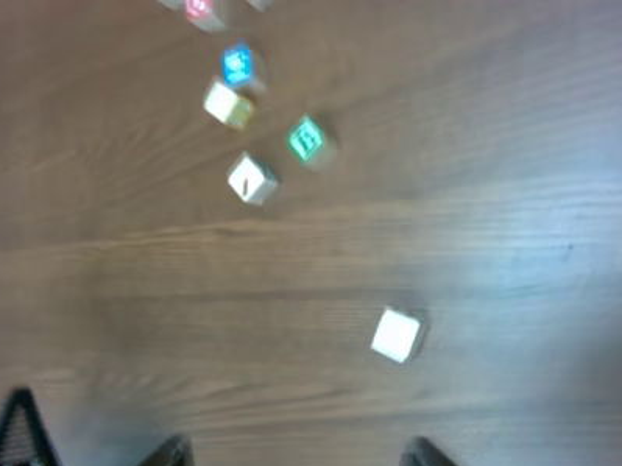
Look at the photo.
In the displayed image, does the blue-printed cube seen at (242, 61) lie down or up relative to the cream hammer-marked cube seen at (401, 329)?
up
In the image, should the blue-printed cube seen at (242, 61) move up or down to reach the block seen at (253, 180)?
down
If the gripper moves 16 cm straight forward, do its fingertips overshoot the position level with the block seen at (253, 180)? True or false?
False
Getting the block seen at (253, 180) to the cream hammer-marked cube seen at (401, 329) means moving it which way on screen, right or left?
right
